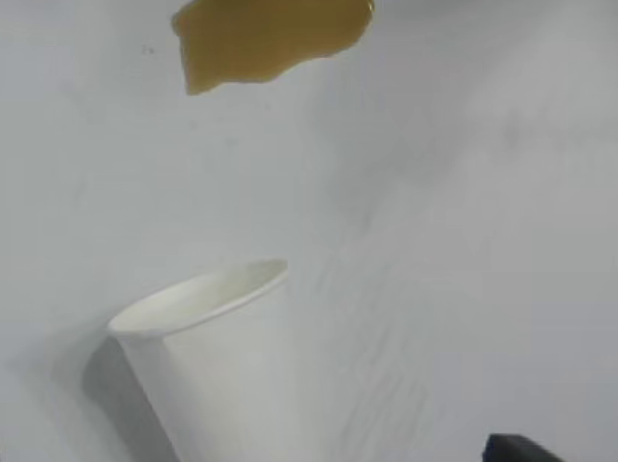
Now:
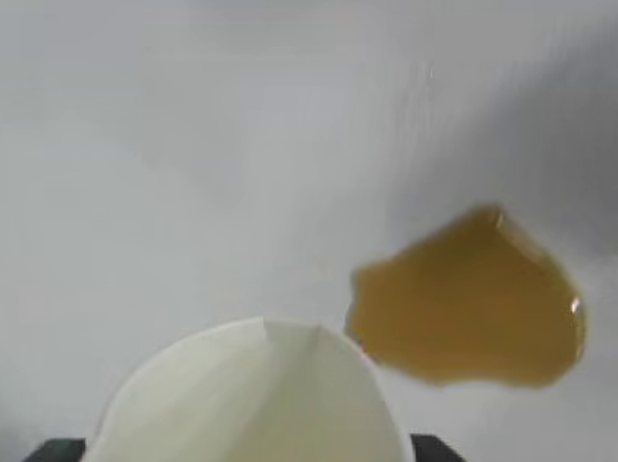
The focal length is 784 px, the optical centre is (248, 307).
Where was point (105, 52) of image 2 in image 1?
out of view
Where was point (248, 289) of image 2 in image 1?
[97, 63]
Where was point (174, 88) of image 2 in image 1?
out of view
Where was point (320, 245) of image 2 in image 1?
[137, 5]
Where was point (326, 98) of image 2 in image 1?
out of view
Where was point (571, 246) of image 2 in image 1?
out of view
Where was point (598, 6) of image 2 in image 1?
out of view
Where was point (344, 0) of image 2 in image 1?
out of view
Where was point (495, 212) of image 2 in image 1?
out of view
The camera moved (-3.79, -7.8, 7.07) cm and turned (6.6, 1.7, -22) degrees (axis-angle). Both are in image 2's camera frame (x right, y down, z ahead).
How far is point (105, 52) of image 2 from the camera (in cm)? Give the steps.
Same point in image 1: out of view, so can't triangulate
Depth by eye ≈ 27.3 cm
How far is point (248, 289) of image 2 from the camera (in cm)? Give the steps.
Same point in image 1: (97, 63)
Lens distortion: small
With the camera's turn undone = (97, 63) rotated by (-6.6, -1.7, 22) degrees = (162, 115)
Disparity in y = 115 - 289 = -174 px
Pixels from centre = 115 - 307 = -192 px
Depth = (focal length · move down - pixels from centre · move ahead) / disparity = (784 · (-7.8) - (-192) · 7.07) / (-174) = (-6115.2 - (-1357.44)) / (-174) = -4757.76 / (-174) = 27.3 cm
